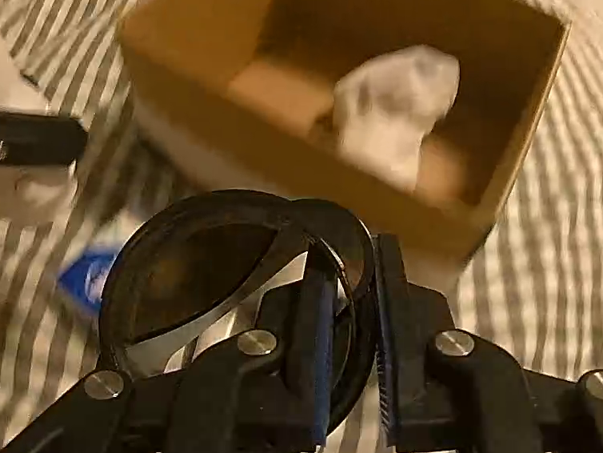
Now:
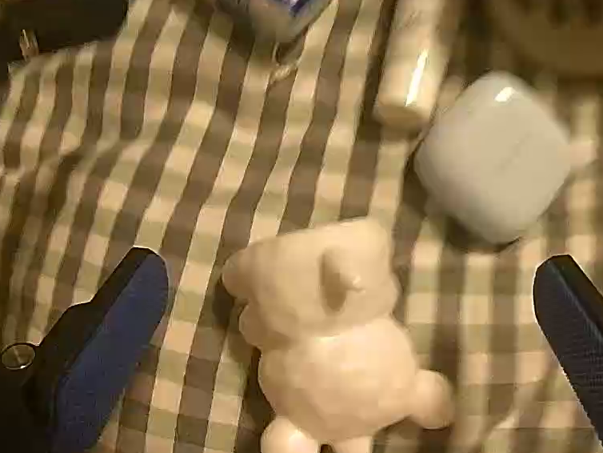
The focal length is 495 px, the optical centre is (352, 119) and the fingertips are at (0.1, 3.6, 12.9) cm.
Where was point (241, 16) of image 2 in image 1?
[92, 328]
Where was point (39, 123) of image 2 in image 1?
out of view
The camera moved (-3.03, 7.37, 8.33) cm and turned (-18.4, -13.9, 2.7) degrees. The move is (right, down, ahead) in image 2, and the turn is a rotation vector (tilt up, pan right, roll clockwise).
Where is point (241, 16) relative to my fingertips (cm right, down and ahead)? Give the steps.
In image 1: (92, 328)
Lens distortion: too large to triangulate
Depth ≈ 17.5 cm
Right of the camera ≈ -4.1 cm
Down from the camera ≈ -3.8 cm
Offset = (right, down, depth) − fingertips = (-4.1, -3.8, 17.5) − (0.1, 3.6, 12.9) = (-4.2, -7.4, 4.6) cm
Would closing now pinch that exact spot? no
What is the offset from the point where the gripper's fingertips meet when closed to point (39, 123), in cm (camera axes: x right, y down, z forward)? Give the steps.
In image 1: out of view, so can't triangulate
Depth ≈ 17.9 cm
Right of the camera ≈ -13.3 cm
Down from the camera ≈ 0.2 cm
Offset = (right, down, depth) − fingertips = (-13.3, 0.2, 17.9) − (0.1, 3.6, 12.9) = (-13.4, -3.4, 5.0) cm
Would closing now pinch that exact spot? no
